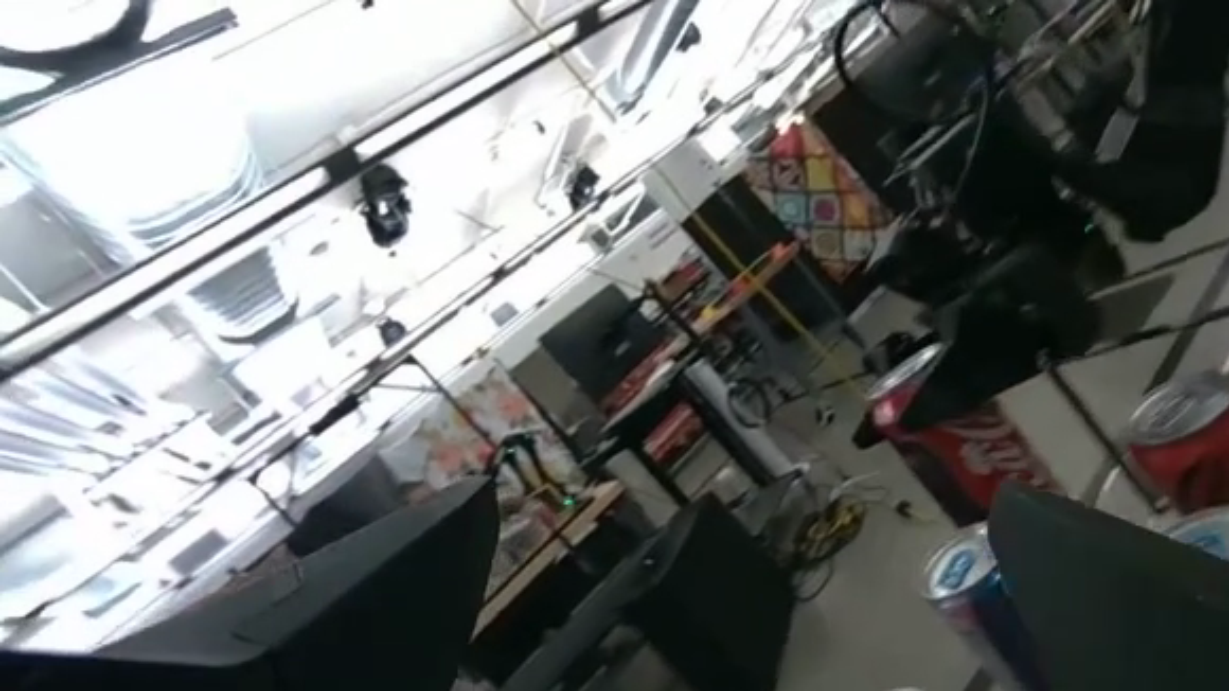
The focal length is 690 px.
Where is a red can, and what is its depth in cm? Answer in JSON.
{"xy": [971, 452], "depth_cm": 38.8}
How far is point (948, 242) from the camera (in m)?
0.42
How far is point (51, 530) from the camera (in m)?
3.64
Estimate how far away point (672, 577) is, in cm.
233.0
